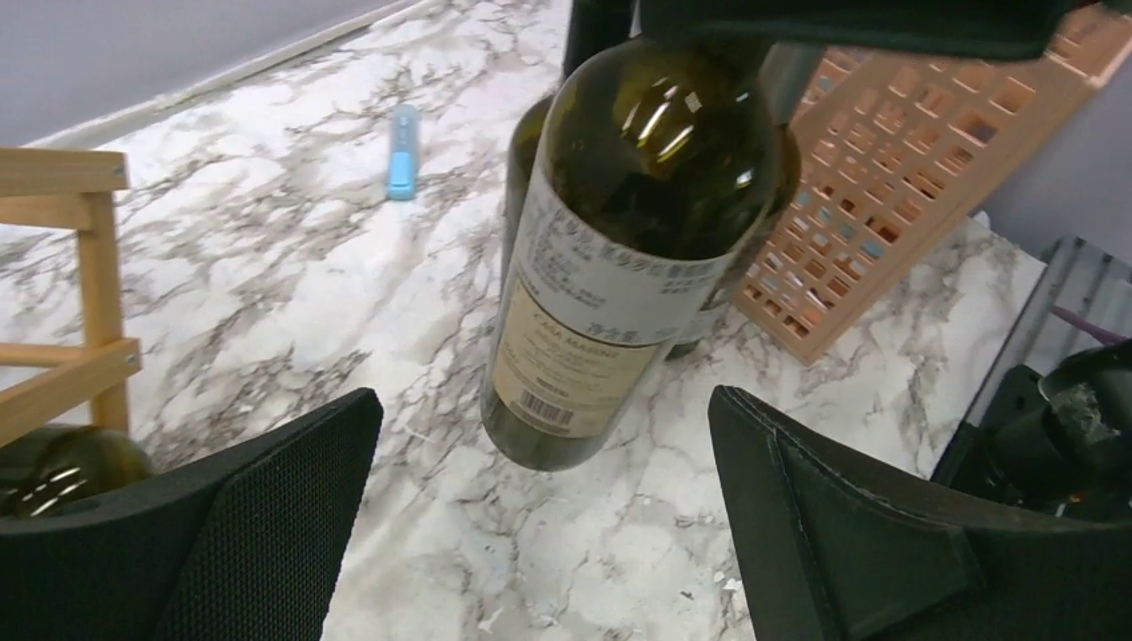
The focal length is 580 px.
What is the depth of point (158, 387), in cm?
40.3
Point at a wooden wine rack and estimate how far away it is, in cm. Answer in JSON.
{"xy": [60, 186], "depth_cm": 26.7}
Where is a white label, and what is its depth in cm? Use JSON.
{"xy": [622, 294], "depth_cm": 18.0}
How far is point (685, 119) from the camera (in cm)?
14.9
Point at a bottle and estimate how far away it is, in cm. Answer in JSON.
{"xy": [654, 174], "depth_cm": 15.4}
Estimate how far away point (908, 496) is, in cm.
7.8
